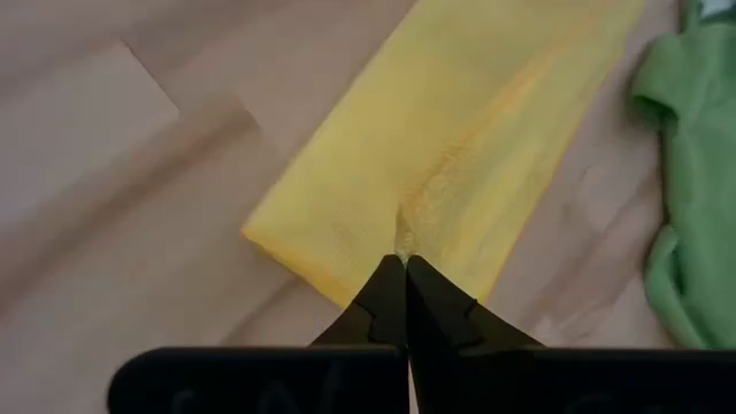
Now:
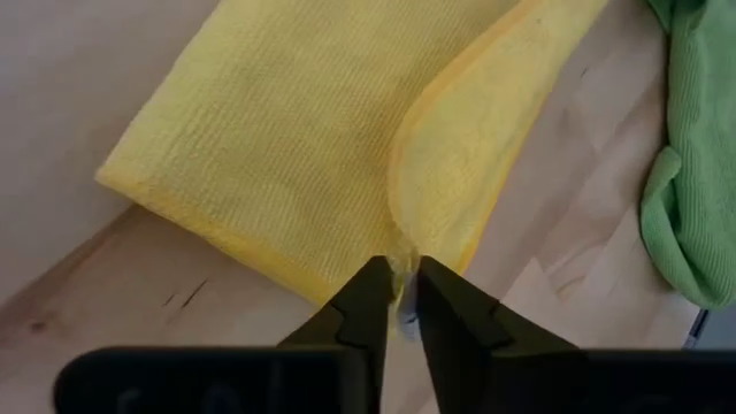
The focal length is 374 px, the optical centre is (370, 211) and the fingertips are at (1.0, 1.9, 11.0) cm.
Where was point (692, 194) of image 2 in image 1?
[693, 265]
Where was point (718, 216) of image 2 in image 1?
[719, 283]
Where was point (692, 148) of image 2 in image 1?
[690, 227]
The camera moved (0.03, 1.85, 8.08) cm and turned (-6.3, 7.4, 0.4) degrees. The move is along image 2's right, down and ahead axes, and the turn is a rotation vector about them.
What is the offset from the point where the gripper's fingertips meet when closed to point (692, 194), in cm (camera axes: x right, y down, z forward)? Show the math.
Same point in image 1: (693, 265)
Lens distortion: small
Without the rotation = (693, 265) rotated by (6.3, -7.4, -0.4) degrees = (615, 219)
Parallax in x = 615 − 692 = -77 px
Pixels from centre = 615 − 370 = 245 px
Depth = (focal length × move right − pixels from centre × move ahead) / parallax = (374 × 0.03 − 245 × 8.08) / (-77) = (11.22 − 1979.6) / (-77) = -1968.38 / (-77) = 25.6 cm
Right of the camera ≈ 22.4 cm
Down from the camera ≈ -1.1 cm
From the fingertips = (right, down, depth) − fingertips = (22.4, -1.1, 25.6) − (1.0, 1.9, 11.0) = (21.4, -3.0, 14.6) cm
Would closing now pinch that exact spot? no
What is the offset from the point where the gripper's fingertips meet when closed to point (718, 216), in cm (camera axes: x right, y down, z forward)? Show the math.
Same point in image 1: (719, 283)
Lens distortion: small
Without the rotation = (719, 283) rotated by (6.3, -7.4, -0.4) degrees = (634, 234)
Parallax in x = 634 − 718 = -84 px
Pixels from centre = 634 − 370 = 264 px
Depth = (focal length × move right − pixels from centre × move ahead) / parallax = (374 × 0.03 − 264 × 8.08) / (-84) = (11.22 − 2133.12) / (-84) = -2121.9 / (-84) = 25.3 cm
Right of the camera ≈ 23.9 cm
Down from the camera ≈ 0.4 cm
From the fingertips = (right, down, depth) − fingertips = (23.9, 0.4, 25.3) − (1.0, 1.9, 11.0) = (22.9, -1.5, 14.3) cm
Would closing now pinch that exact spot? no
